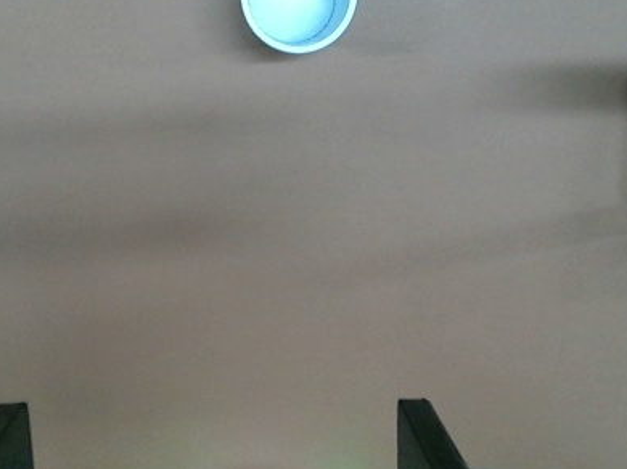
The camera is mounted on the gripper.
**Compared with the surface at (188, 426), is the surface at (58, 116) farther from the camera?
(1) Yes
(2) No**
2

**What's the depth of the surface at (388, 336) in this frame?
(1) 2045 mm
(2) 983 mm
(3) 681 mm
(4) 1418 mm**
3

**Would you say the surface at (262, 198) lies more than 350 mm from where the camera is?
(1) No
(2) Yes**
2

**Give me the depth of the surface at (606, 111).
(1) 1103 mm
(2) 615 mm
(3) 3552 mm
(4) 1980 mm**
2

**How far is the surface at (311, 146) away from the surface at (423, 95)?
(1) 186 mm
(2) 293 mm
(3) 118 mm
(4) 75 mm**
3

